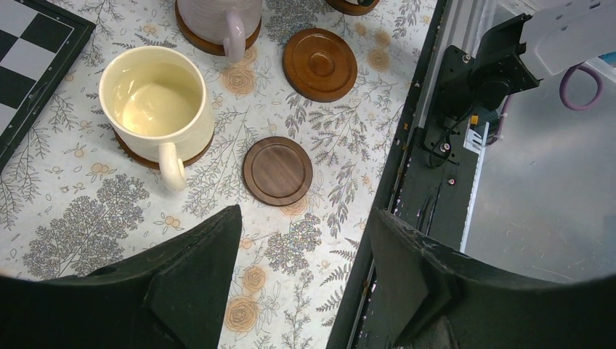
If the white mug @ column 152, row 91 gets towed away from the middle of the image, which side goes last, left or right?
right
Is the pixel column number of the white mug lower than that of the image's centre column?
yes
